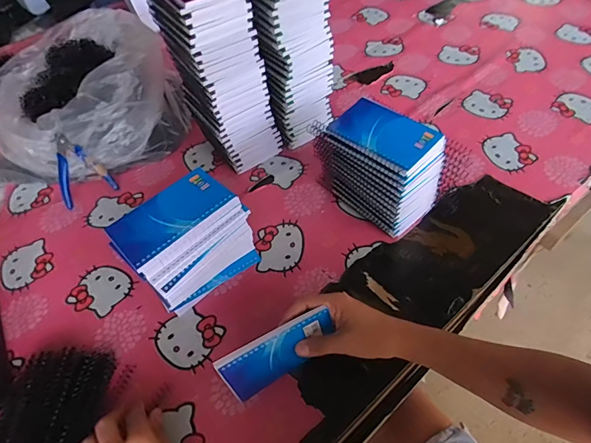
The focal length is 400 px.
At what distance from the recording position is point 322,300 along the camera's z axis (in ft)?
1.451

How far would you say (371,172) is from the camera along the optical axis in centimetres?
51.7

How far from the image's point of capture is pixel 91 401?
1.568ft

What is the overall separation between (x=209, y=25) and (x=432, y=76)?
487 mm

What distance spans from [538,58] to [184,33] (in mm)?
706

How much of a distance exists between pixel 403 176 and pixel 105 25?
711mm

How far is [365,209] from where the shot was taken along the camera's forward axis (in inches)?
23.10

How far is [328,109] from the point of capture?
2.284 ft

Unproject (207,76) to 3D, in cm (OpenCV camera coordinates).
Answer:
(-11.5, -19.2, 53.8)

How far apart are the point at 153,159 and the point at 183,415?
44.4cm

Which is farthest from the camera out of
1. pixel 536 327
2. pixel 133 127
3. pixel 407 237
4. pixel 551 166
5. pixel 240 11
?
pixel 536 327

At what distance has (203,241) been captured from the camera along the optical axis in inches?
18.54

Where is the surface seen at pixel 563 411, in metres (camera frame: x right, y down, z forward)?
(0.263, 0.187, 0.376)

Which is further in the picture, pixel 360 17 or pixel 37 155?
pixel 360 17

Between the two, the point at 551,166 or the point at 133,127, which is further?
the point at 133,127

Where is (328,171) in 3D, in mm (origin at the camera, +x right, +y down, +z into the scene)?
(51, -77, 618)

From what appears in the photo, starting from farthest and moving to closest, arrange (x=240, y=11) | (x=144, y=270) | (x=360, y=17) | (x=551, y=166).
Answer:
1. (x=360, y=17)
2. (x=551, y=166)
3. (x=240, y=11)
4. (x=144, y=270)

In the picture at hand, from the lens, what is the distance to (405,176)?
0.470 m

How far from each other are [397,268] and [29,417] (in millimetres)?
464

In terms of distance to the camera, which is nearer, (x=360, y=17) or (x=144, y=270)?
(x=144, y=270)

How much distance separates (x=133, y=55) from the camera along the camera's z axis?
656 millimetres

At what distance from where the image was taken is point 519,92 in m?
0.728

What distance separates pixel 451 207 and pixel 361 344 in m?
0.252
